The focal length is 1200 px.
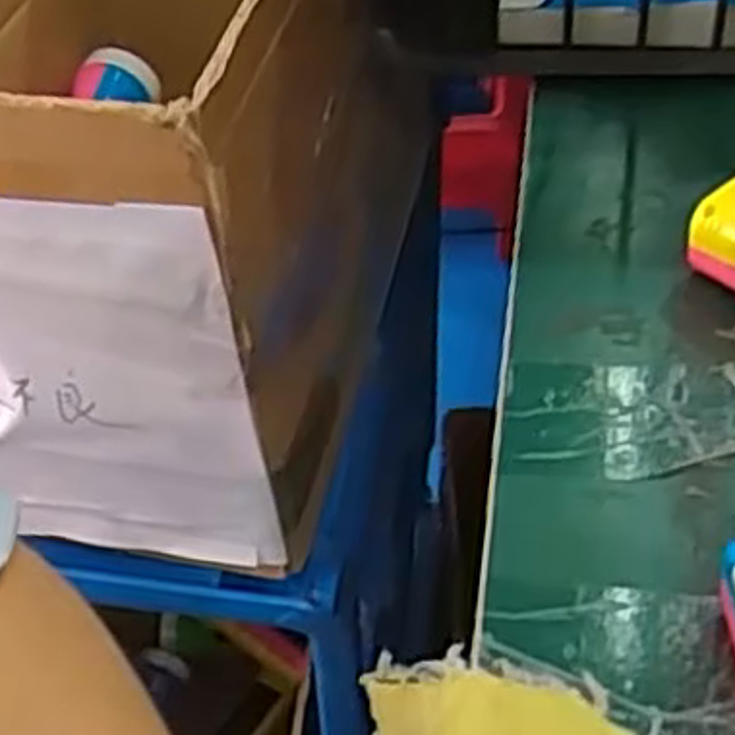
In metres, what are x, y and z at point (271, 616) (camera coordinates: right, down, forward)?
(-0.046, 0.115, 0.575)

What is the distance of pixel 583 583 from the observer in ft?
1.19

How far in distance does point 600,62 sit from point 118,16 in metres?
0.36

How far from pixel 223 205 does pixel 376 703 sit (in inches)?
6.78

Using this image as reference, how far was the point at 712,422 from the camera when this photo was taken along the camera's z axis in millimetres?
400

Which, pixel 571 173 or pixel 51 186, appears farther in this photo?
pixel 571 173

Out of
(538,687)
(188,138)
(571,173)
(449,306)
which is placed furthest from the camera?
(449,306)

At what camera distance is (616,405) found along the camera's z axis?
0.41 meters

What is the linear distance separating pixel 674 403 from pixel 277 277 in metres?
0.17

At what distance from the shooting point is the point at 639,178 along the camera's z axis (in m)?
0.50

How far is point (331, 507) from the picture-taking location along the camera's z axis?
61.1 centimetres

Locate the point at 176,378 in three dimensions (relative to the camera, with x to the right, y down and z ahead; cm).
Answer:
(-7.7, 0.4, 48.1)

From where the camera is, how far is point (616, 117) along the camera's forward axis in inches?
20.38

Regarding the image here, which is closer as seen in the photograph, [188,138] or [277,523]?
[188,138]

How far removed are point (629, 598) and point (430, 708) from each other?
6.6 centimetres

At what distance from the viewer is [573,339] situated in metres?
0.43

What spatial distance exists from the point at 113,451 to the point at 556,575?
9.09 inches

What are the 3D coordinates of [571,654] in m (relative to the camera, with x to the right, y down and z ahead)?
(0.057, 0.080, 0.351)

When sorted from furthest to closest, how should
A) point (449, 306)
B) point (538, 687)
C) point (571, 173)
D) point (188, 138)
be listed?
point (449, 306)
point (571, 173)
point (188, 138)
point (538, 687)

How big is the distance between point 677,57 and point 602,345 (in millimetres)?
171

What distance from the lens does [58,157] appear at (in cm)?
41.3

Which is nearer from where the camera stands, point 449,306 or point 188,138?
point 188,138

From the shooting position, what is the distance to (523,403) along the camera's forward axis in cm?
41.1
